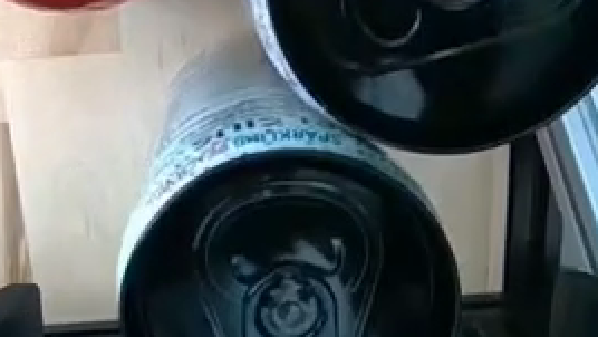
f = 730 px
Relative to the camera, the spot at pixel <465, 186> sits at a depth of 28.2 cm.
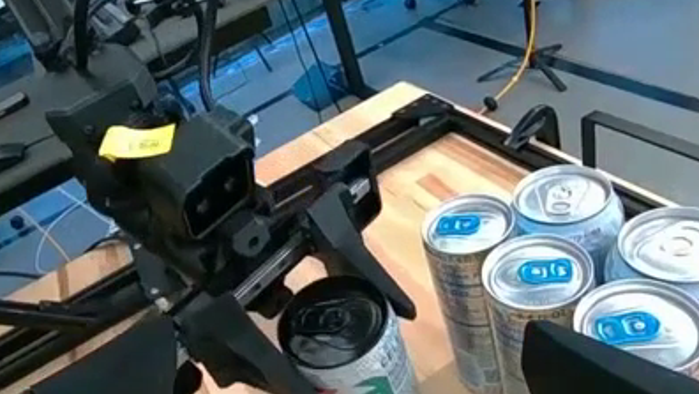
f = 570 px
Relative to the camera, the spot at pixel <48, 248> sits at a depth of 235.3 cm.
